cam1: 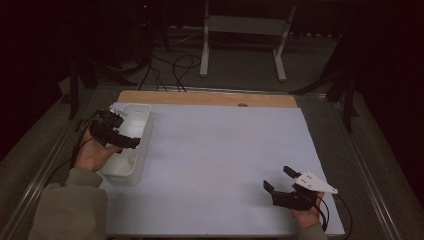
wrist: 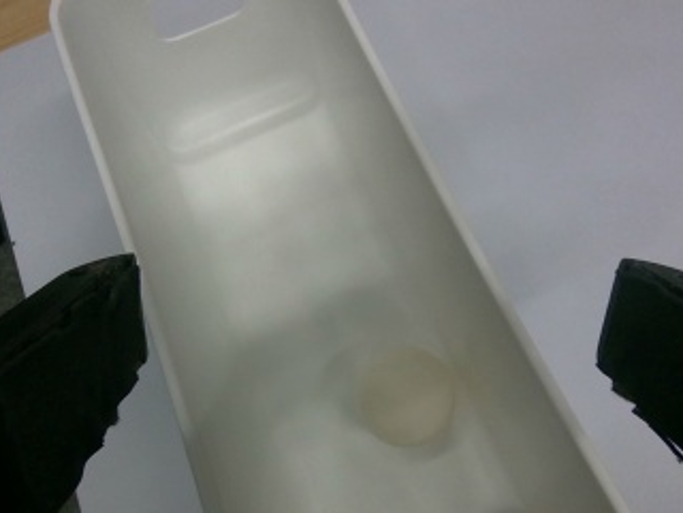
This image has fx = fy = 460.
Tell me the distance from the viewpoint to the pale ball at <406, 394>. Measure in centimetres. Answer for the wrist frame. 21.1 cm
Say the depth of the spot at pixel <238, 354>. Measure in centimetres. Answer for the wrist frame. 21.9 cm
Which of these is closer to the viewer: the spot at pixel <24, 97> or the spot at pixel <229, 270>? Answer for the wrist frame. The spot at pixel <229, 270>
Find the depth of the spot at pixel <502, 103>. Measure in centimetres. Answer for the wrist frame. 24.8 cm
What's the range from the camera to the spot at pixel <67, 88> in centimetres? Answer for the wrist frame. 26.8 cm
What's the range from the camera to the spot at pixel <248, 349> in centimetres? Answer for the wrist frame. 22.0 cm
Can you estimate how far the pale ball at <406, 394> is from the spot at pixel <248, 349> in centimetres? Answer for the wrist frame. 7.6 cm
